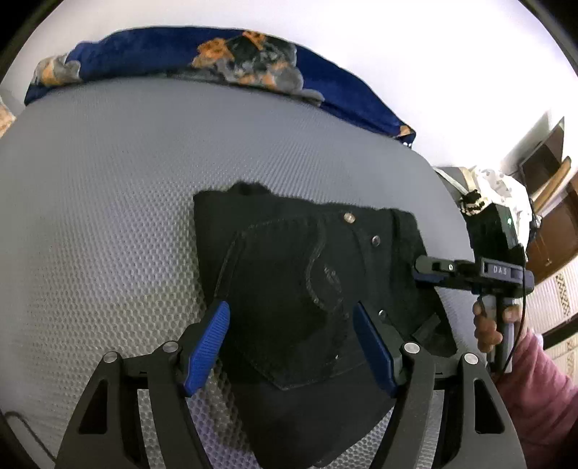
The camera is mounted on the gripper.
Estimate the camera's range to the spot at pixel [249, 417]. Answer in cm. 11.8
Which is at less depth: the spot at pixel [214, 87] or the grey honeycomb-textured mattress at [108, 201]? grey honeycomb-textured mattress at [108, 201]
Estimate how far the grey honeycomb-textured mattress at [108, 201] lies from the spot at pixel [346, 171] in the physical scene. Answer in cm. 32.1
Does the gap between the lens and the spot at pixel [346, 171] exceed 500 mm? nope
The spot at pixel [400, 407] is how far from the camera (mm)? 47
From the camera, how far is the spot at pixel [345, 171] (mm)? 330
